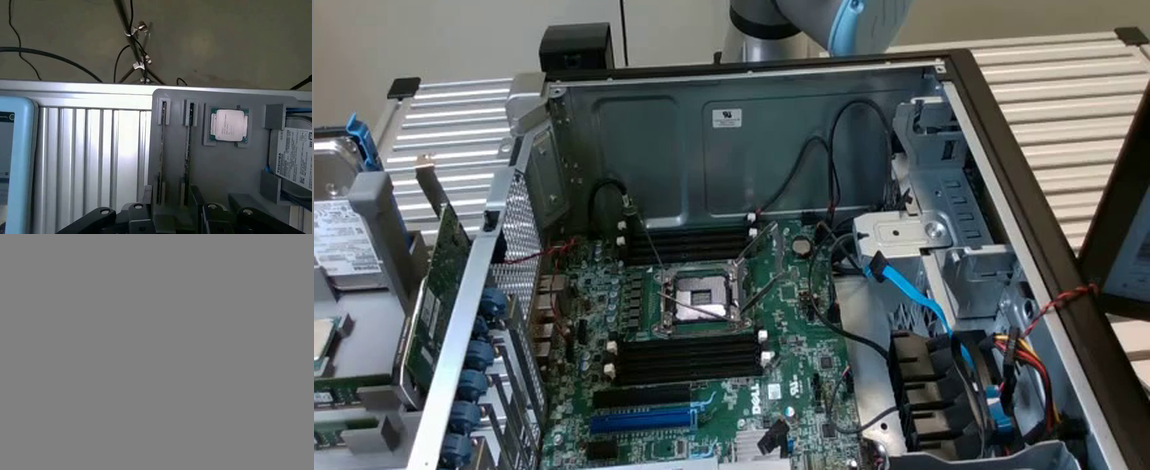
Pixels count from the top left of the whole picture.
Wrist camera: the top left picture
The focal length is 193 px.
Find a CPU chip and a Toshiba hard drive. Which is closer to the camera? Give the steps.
CPU chip: at (229, 125), depth: about 25.6 cm
Toshiba hard drive: at (297, 163), depth: about 21.1 cm
Depths: 21.1 < 25.6
Answer: Toshiba hard drive
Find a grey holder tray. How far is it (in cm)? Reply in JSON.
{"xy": [234, 170], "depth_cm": 27.1}
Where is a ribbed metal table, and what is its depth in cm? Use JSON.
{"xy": [93, 156], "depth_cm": 27.6}
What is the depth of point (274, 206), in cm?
27.4
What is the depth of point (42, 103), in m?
0.272
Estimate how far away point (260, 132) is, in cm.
27.0
